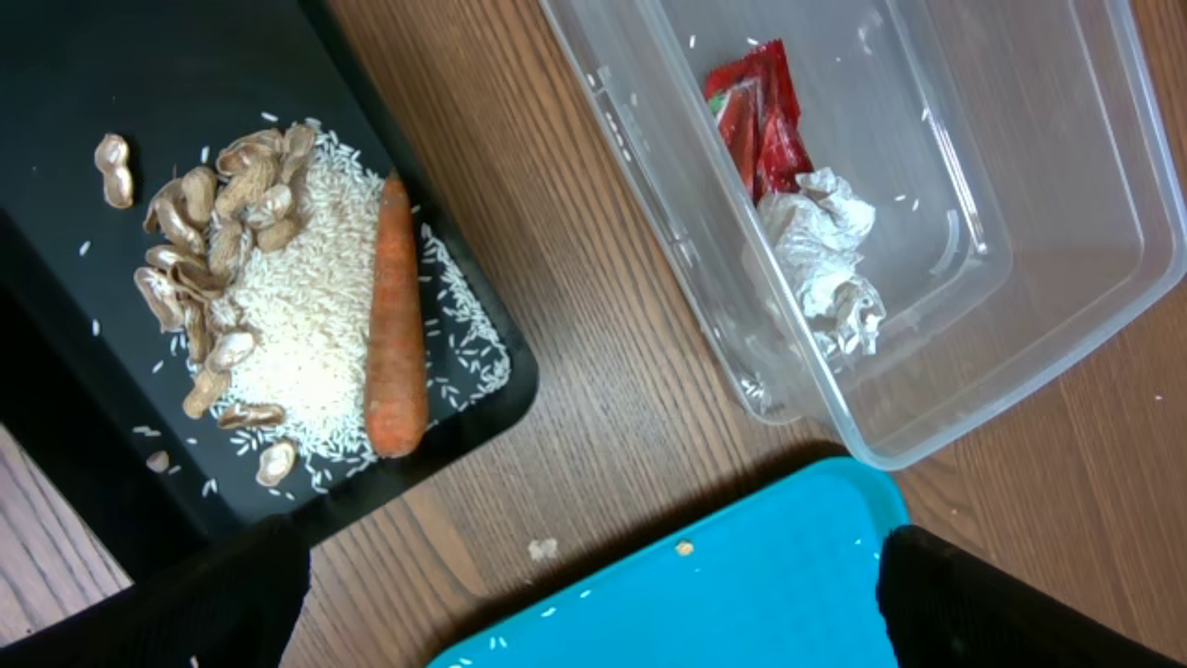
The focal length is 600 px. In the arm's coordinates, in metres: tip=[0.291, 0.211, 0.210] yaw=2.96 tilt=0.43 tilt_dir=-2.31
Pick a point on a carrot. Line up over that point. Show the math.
Carrot: pixel (394, 396)
Going straight down, the gripper lands at: (493, 364)
Offset right in the picture ≈ -0.045 m
Offset up in the picture ≈ -0.009 m
Picture right, in the arm's axes = (cos(yaw), sin(yaw)) = (cos(2.96), sin(2.96)) = (-0.984, 0.181)
Picture up, in the arm's axes = (-sin(yaw), cos(yaw)) = (-0.181, -0.984)
Move = offset right * picture right + offset up * picture up = -0.045 * (-0.984, 0.181) + (-0.009) * (-0.181, -0.984) = (0.046, 0.001) m
New position = tip + move = (0.291, 0.211) + (0.046, 0.001) = (0.337, 0.212) m
Distance to move = sqrt(0.046^2 + 0.001^2) = 0.046 m
Lined up before moving (within 0.02 m)? 0.046 >= 0.02, so no
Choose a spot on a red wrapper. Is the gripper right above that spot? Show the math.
Red wrapper: pixel (748, 86)
Going straight down, the gripper lands at: (493, 364)
Offset right in the picture ≈ 0.120 m
Offset up in the picture ≈ 0.136 m
Picture right, in the arm's axes = (cos(yaw), sin(yaw)) = (cos(2.96), sin(2.96)) = (-0.984, 0.181)
Picture up, in the arm's axes = (-sin(yaw), cos(yaw)) = (-0.181, -0.984)
Move = offset right * picture right + offset up * picture up = 0.120 * (-0.984, 0.181) + 0.136 * (-0.181, -0.984) = (-0.143, -0.112) m
New position = tip + move = (0.291, 0.211) + (-0.143, -0.112) = (0.148, 0.099) m
Distance to move = sqrt((-0.143)^2 + (-0.112)^2) = 0.182 m
Lined up (within 0.02 m)? 0.182 >= 0.02, so no
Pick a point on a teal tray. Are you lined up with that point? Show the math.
Teal tray: pixel (761, 602)
Going straight down, the gripper lands at: (493, 364)
Offset right in the picture ≈ 0.155 m
Offset up in the picture ≈ -0.145 m
Picture right, in the arm's axes = (cos(yaw), sin(yaw)) = (cos(2.96), sin(2.96)) = (-0.984, 0.181)
Picture up, in the arm's axes = (-sin(yaw), cos(yaw)) = (-0.181, -0.984)
Move = offset right * picture right + offset up * picture up = 0.155 * (-0.984, 0.181) + (-0.145) * (-0.181, -0.984) = (-0.126, 0.171) m
New position = tip + move = (0.291, 0.211) + (-0.126, 0.171) = (0.165, 0.382) m
Distance to move = sqrt((-0.126)^2 + 0.171^2) = 0.212 m
Lined up (within 0.02 m)? 0.212 >= 0.02, so no
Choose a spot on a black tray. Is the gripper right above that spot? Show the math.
Black tray: pixel (154, 71)
Going straight down, the gripper lands at: (493, 364)
Offset right in the picture ≈ -0.142 m
Offset up in the picture ≈ 0.130 m
Picture right, in the arm's axes = (cos(yaw), sin(yaw)) = (cos(2.96), sin(2.96)) = (-0.984, 0.181)
Picture up, in the arm's axes = (-sin(yaw), cos(yaw)) = (-0.181, -0.984)
Move = offset right * picture right + offset up * picture up = -0.142 * (-0.984, 0.181) + 0.130 * (-0.181, -0.984) = (0.116, -0.154) m
New position = tip + move = (0.291, 0.211) + (0.116, -0.154) = (0.407, 0.057) m
Distance to move = sqrt(0.116^2 + (-0.154)^2) = 0.193 m
Lined up (within 0.02 m)? 0.193 >= 0.02, so no
